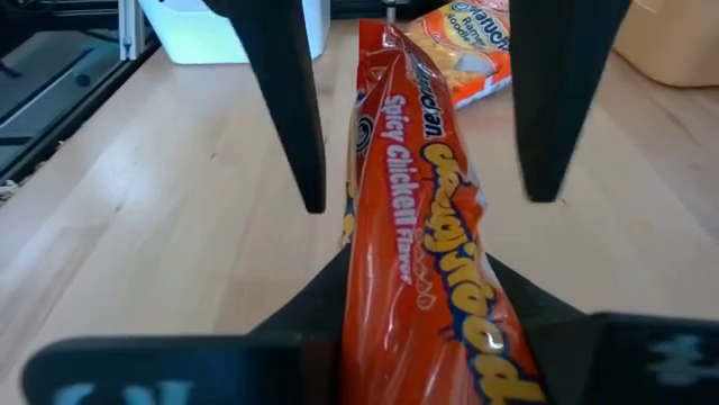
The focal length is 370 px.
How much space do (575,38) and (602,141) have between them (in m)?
0.240

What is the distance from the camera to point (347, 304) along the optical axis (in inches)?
2.73

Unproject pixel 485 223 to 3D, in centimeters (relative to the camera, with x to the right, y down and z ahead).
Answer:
(8.0, 1.3, 22.7)

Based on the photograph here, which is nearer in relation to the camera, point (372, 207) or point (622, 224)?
point (372, 207)

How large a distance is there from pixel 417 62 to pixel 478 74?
212 millimetres

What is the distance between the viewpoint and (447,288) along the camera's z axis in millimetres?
68

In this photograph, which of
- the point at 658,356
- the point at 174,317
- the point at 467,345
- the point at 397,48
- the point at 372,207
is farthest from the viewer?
the point at 174,317

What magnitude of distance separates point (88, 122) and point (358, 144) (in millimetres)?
339

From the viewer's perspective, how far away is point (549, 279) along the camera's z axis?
196mm

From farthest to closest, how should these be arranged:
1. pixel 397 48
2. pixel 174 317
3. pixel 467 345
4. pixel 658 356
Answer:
pixel 174 317
pixel 397 48
pixel 467 345
pixel 658 356

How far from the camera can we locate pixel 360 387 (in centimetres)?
6.2

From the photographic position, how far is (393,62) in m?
0.117

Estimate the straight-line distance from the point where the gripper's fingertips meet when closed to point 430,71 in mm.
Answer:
64

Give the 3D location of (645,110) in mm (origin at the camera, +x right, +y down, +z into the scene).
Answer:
(243, -78, 304)

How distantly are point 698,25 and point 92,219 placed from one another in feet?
1.577

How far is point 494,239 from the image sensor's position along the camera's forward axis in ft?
0.715

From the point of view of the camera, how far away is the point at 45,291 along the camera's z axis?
0.205 m

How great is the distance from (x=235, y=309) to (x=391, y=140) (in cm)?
14.1

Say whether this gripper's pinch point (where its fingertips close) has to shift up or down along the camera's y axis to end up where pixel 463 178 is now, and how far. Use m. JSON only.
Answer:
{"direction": "up", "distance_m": 0.025}

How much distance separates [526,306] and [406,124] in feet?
0.181

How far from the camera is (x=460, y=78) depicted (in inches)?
11.89

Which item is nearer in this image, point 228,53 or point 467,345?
point 467,345

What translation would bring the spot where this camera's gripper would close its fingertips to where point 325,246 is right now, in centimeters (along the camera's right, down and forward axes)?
(-3.0, 0.8, 11.0)

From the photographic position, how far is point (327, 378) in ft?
0.167

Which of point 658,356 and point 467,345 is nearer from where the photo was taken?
point 658,356

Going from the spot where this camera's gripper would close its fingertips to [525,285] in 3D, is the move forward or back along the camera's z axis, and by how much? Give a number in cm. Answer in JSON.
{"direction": "back", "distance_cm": 3.5}

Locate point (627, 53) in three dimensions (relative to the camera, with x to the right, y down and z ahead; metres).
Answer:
(0.267, -0.147, 0.357)
